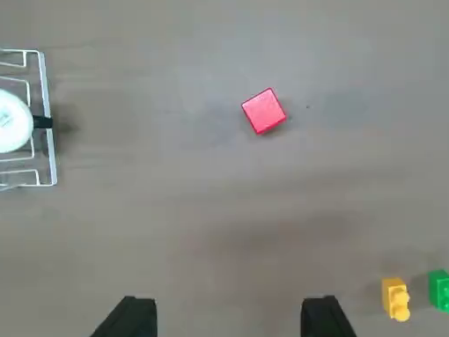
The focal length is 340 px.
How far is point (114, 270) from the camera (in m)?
0.65
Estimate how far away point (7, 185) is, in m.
0.61
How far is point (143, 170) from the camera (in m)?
0.61
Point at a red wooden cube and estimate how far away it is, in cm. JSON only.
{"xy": [264, 113], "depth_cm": 47.4}
